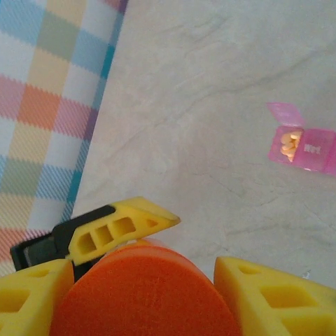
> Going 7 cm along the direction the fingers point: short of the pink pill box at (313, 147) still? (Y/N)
Y
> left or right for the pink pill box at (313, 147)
right
